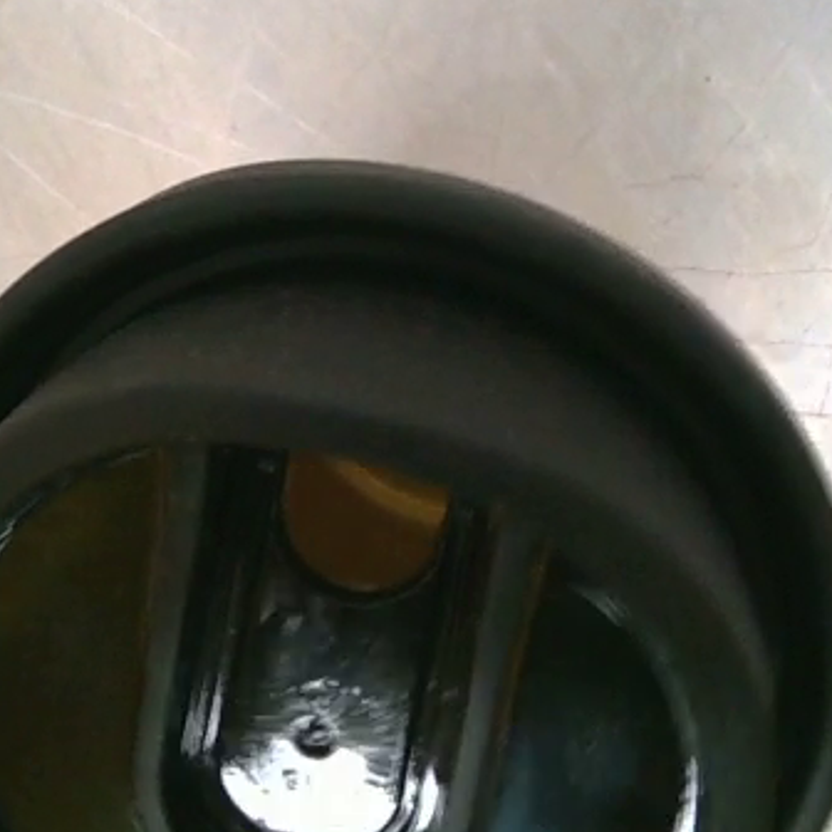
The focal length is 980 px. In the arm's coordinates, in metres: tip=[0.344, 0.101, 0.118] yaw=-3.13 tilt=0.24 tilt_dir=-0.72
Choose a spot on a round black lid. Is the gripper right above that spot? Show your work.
Round black lid: at (360, 588)
Going straight down, the gripper lands at: (412, 759)
Gap right in the picture ≈ -0.004 m
Gap up in the picture ≈ 0.020 m
Picture right, in the arm's axes = (cos(yaw), sin(yaw)) = (cos(-3.13), sin(-3.13)) = (-1.000, -0.012)
Picture up, in the arm's axes = (-sin(yaw), cos(yaw)) = (0.012, -1.000)
Move = gap right × picture right + gap up × picture up = -0.004 × (-1.000, -0.012) + 0.020 × (0.012, -1.000) = (0.004, -0.020) m
New position = tip + move = (0.344, 0.101) + (0.004, -0.020) = (0.348, 0.081) m
Length of the move = √(0.004² + (-0.020)²) = 0.02040 m
Lined up (within 0.02 m)? 0.02040 ≥ 0.02, so no
